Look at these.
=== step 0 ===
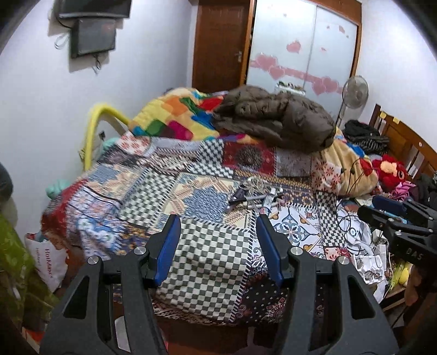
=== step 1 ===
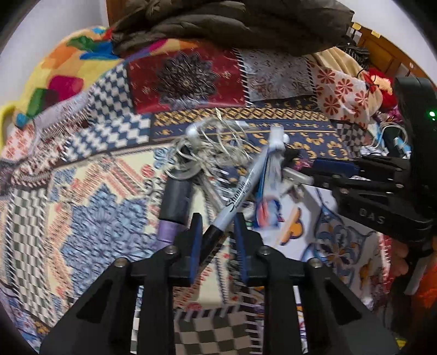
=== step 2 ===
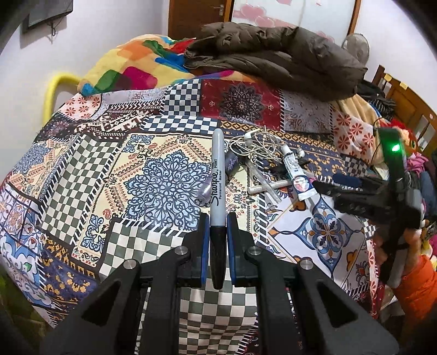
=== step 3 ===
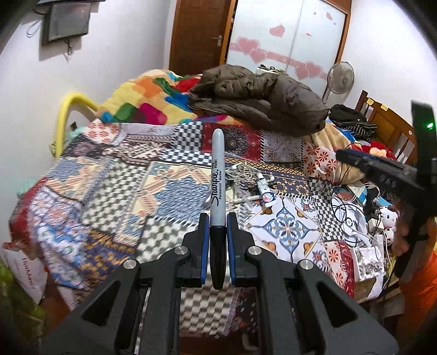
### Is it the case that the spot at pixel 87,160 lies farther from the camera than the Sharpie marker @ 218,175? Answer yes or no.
yes

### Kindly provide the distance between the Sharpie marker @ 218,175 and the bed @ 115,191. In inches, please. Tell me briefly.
The Sharpie marker @ 218,175 and the bed @ 115,191 are 12.8 in apart.

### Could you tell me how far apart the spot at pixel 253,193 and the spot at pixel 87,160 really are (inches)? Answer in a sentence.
The straight-line distance between the spot at pixel 253,193 and the spot at pixel 87,160 is 19.4 in.

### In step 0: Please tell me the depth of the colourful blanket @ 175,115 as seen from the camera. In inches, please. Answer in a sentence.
The colourful blanket @ 175,115 has a depth from the camera of 30.2 in.

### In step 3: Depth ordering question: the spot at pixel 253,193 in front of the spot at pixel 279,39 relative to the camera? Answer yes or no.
yes

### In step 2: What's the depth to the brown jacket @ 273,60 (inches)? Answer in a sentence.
The brown jacket @ 273,60 has a depth from the camera of 12.8 in.

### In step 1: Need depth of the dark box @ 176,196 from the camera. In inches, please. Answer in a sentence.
The image puts the dark box @ 176,196 at a depth of 5.1 in.

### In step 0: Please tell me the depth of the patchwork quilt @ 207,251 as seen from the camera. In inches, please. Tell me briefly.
The depth of the patchwork quilt @ 207,251 is 13.6 in.

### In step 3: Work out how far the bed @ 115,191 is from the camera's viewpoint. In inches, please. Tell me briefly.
From the lens, the bed @ 115,191 is about 13.6 in away.

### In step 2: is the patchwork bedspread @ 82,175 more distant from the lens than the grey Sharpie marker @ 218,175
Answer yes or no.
yes

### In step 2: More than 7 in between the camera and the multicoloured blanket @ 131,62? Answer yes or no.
yes

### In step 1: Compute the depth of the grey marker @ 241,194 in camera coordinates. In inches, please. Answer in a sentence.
Seen from the camera, the grey marker @ 241,194 lies at a depth of 5.1 in.

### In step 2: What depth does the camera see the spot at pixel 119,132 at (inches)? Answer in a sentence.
The camera sees the spot at pixel 119,132 at a depth of 11.4 in.

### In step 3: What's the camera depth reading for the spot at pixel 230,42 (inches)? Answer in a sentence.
Along the camera's viewing axis, the spot at pixel 230,42 is 61.2 in out.

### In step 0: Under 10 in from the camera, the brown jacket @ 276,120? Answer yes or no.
no

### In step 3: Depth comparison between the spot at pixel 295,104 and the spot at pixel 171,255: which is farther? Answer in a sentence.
Comparing how far the spot at pixel 295,104 and the spot at pixel 171,255 are from the camera, the farther is the spot at pixel 295,104.

